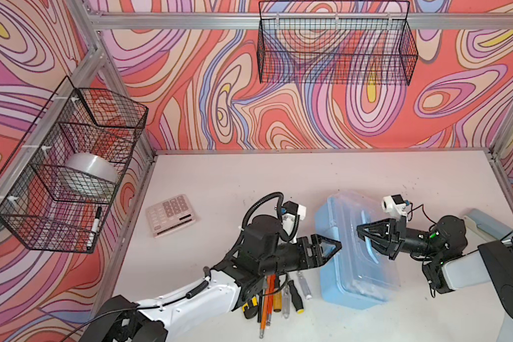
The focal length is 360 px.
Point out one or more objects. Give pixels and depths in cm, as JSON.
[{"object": "white tape roll", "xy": [93, 177], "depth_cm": 71.3}]
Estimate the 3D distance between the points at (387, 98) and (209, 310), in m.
0.84
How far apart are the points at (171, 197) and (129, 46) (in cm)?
43.2
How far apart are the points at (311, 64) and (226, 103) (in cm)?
29.5
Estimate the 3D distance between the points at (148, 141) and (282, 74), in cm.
51.9
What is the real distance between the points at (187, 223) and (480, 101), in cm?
96.1
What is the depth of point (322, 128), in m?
1.22
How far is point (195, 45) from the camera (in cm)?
99.0
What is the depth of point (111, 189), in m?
0.74
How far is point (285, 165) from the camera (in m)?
1.27
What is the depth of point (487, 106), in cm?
115.7
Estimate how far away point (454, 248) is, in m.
0.72
